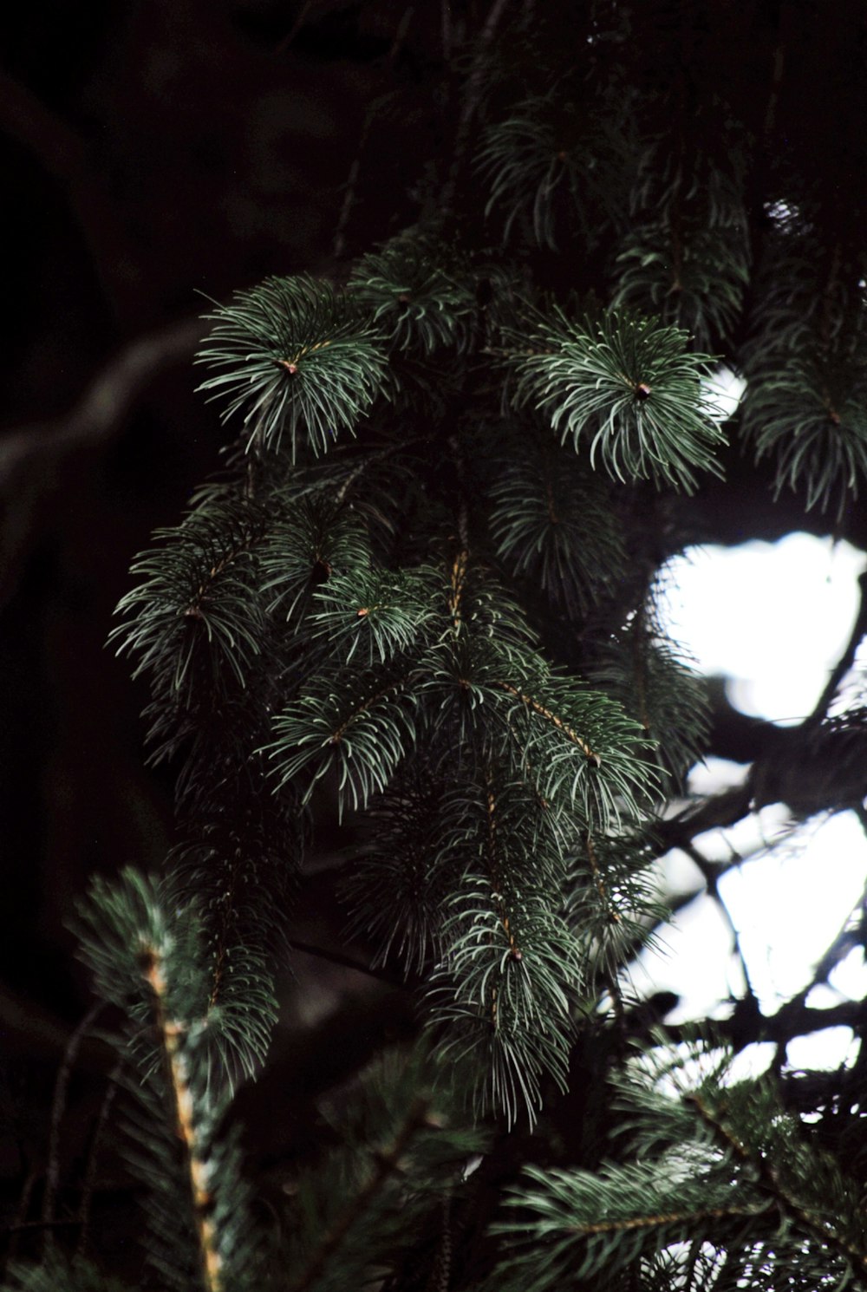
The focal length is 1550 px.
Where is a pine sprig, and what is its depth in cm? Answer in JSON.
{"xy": [623, 397], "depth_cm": 37.0}
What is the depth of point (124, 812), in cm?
51.4
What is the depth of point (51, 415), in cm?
53.6
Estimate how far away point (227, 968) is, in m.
0.390
